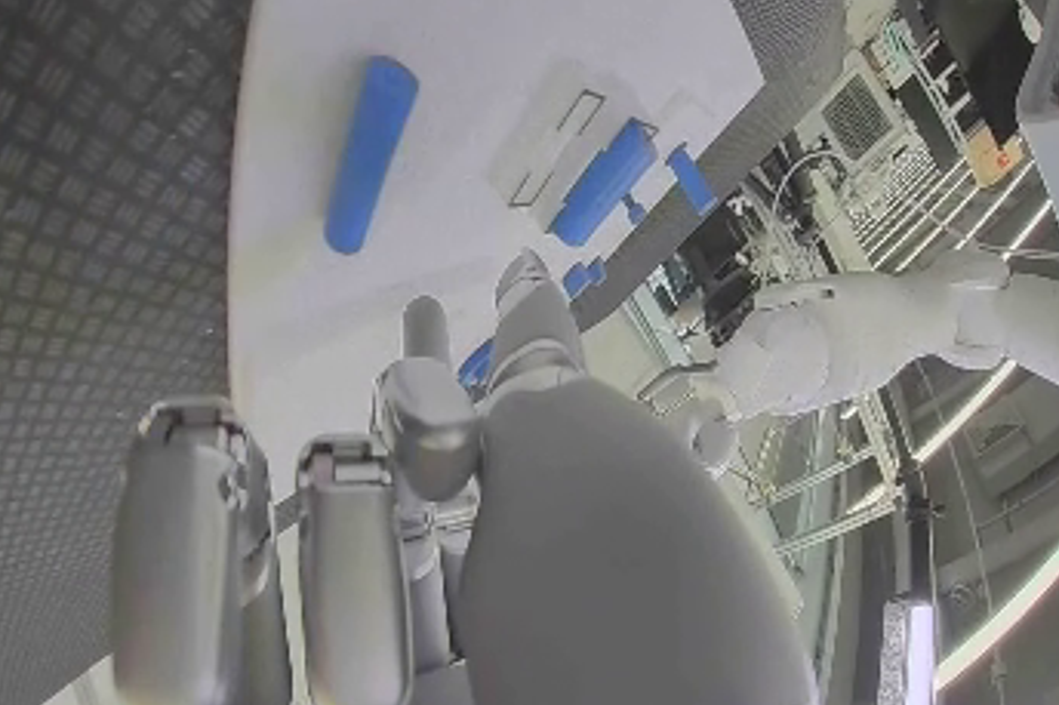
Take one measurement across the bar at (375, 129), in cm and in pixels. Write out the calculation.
True span ≈ 4.9 cm
Edges: (339, 253), (396, 58)
Span in the image = √((396 − 339)² + (253 − 58)²) = 203 px
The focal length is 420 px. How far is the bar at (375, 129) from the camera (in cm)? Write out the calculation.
Depth = focal length × true span / span in the image = 420 × 4.9 / 203 = 10.1 cm
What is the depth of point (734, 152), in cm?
43.2
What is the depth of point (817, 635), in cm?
202.8
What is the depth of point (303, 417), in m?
0.241
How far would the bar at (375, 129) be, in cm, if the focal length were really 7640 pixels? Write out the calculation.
Depth = focal length × true span / span in the image = 7640 × 4.9 / 203 = 184.4 cm
